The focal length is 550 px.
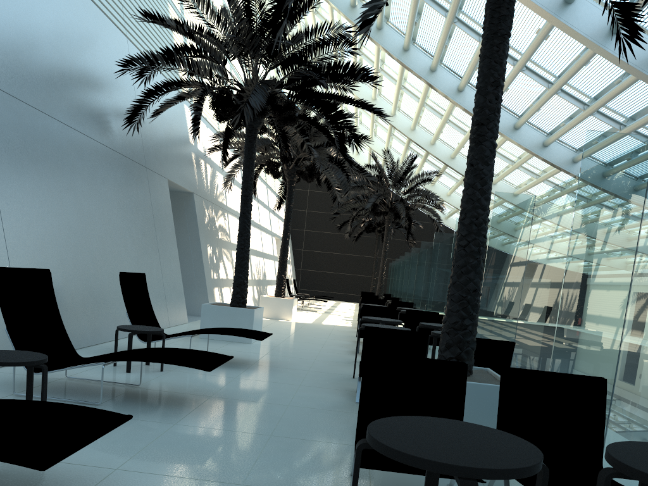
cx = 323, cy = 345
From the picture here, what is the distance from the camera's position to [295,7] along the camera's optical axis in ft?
31.6

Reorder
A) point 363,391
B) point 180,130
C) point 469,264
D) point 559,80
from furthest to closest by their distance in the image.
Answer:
point 180,130 > point 559,80 > point 469,264 > point 363,391

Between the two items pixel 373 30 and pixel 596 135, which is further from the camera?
pixel 373 30

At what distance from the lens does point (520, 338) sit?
6910 millimetres

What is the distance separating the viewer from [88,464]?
3587 mm

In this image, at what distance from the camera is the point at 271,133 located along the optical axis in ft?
50.2

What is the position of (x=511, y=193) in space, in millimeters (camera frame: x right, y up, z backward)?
(2360, 1908, -6939)

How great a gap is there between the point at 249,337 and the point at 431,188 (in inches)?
890

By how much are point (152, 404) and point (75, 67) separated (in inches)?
253

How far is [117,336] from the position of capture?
6.85m

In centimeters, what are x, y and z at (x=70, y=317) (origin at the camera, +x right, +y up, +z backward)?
(-354, 39, -771)

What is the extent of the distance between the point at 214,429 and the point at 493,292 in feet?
13.8

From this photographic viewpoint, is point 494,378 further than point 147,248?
No

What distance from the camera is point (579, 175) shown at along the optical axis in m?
4.19

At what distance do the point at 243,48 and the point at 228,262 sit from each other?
8.72 metres

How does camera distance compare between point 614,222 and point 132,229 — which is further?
point 132,229

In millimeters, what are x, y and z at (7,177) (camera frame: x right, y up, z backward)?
(-3805, 2025, -6642)

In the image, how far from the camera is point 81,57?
351 inches

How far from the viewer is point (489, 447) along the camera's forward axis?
213 cm

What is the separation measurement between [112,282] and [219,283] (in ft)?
22.7

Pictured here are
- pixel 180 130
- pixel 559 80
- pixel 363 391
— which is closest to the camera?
pixel 363 391

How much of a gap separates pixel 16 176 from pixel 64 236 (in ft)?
3.74

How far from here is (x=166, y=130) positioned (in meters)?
12.8
